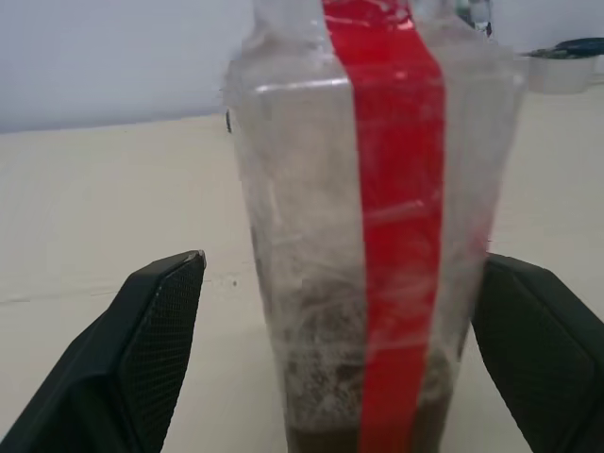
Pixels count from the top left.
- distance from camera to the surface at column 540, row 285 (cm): 7.1
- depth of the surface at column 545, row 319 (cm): 6.6
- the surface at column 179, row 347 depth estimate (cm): 7.8
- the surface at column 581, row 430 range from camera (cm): 5.9
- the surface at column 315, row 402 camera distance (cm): 8.3
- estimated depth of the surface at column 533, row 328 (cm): 6.9
